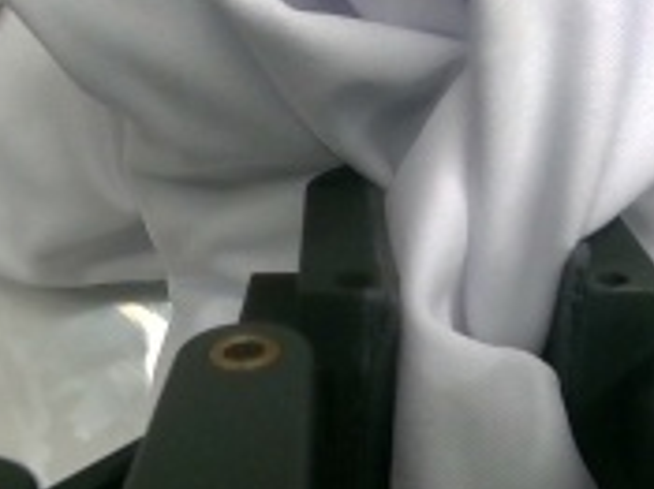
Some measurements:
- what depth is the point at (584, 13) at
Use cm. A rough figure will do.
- 8cm
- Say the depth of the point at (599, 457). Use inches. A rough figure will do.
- 3in
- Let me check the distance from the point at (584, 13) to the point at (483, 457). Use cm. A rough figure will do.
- 4cm
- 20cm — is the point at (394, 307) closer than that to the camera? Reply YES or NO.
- YES
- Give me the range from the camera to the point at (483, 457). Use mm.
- 77mm
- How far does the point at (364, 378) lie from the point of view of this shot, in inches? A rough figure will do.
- 3in
